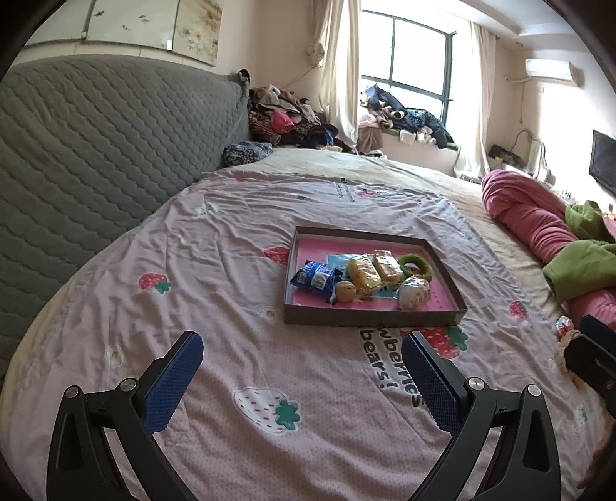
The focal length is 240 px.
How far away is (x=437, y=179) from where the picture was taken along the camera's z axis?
123.8 centimetres

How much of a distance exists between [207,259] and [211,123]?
0.91 meters

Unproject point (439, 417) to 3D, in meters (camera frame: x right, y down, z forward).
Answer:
(0.050, 0.057, 0.064)

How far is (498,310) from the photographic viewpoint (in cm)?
35.6

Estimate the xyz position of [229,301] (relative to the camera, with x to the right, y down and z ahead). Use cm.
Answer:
(-11.5, 5.8, 34.9)

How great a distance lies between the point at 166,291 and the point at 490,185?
118.0cm

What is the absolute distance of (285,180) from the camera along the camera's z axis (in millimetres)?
826

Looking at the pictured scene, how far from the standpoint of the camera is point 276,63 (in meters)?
1.91

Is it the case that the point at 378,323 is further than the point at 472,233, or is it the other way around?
the point at 472,233

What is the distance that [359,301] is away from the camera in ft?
1.23

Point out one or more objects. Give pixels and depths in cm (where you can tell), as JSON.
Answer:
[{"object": "small round bun", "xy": [345, 291], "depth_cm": 36.1}, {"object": "grey quilted headboard", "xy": [96, 154]}, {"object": "wrapped ball", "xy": [414, 295], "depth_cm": 33.0}, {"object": "green ring", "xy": [418, 264]}, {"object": "shallow brown tray", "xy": [370, 318], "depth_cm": 33.1}, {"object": "blue snack packet", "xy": [316, 276], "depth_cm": 37.7}]

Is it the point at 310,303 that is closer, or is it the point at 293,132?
the point at 310,303

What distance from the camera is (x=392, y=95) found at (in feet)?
7.98

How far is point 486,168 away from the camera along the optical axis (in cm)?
203.0

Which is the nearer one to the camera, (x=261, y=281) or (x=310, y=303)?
(x=310, y=303)

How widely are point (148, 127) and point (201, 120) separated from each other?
0.39 meters

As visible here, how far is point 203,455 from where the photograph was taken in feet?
0.53

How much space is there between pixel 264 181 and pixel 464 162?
111.02 inches
